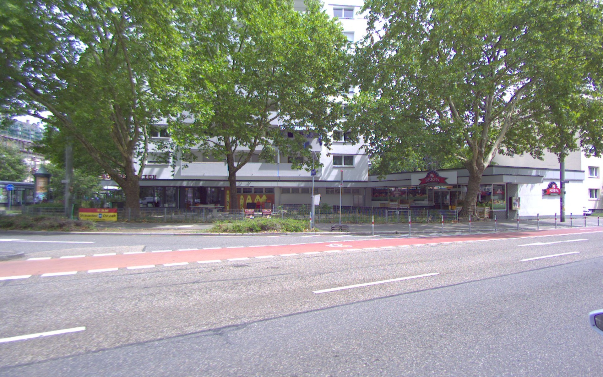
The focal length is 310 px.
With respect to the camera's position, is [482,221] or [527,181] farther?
[527,181]

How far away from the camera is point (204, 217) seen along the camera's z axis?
20170 millimetres

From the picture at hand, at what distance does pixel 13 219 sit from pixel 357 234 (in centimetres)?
1659

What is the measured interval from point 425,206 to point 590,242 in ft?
44.5

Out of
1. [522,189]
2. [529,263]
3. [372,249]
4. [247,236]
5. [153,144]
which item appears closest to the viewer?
[529,263]

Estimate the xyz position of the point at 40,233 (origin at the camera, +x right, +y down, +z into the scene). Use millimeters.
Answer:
(-10969, 1695, 12892)

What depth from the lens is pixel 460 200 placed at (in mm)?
27202

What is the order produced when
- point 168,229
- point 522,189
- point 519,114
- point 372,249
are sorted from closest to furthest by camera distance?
point 372,249
point 168,229
point 519,114
point 522,189

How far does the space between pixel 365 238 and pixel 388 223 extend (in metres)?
7.24

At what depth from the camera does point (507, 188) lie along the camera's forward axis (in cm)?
2665

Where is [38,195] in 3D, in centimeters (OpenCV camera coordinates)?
(-2590, 41, 3019)

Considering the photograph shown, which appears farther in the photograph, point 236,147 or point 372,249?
point 236,147

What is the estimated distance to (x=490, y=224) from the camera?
1873cm

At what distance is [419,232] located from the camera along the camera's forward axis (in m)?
14.5

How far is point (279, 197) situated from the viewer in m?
34.4

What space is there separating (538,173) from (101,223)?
31.7 metres

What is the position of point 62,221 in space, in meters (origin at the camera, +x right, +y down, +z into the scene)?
(-11.67, 1.42, 14.92)

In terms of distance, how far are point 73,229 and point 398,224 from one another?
16.5 metres

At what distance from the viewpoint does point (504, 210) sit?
1038 inches

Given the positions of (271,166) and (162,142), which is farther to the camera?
(271,166)

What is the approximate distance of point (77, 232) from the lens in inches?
520

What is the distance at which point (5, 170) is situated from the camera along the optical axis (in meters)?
61.0

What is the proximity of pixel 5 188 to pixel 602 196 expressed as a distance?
7572 cm
